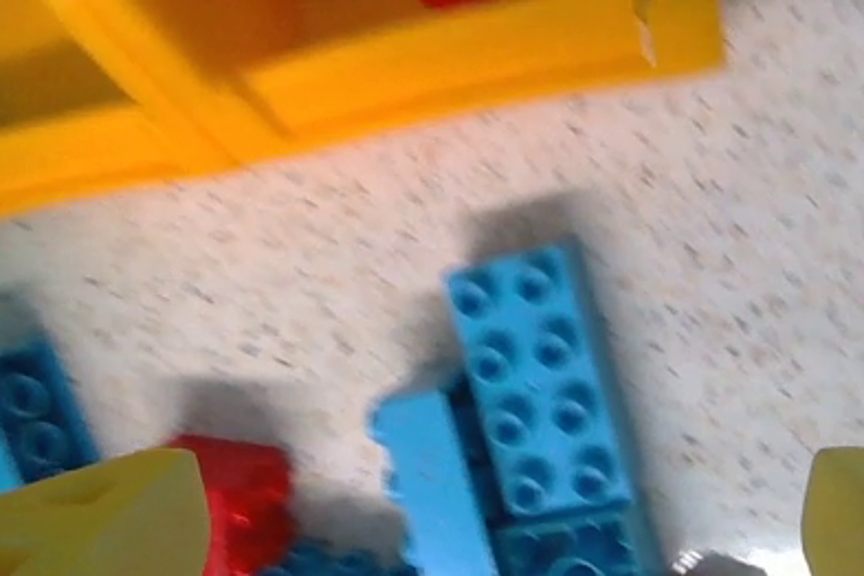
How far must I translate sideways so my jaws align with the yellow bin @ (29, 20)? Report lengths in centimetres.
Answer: Left 14.7 centimeters
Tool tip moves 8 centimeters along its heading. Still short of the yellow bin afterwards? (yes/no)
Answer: Yes
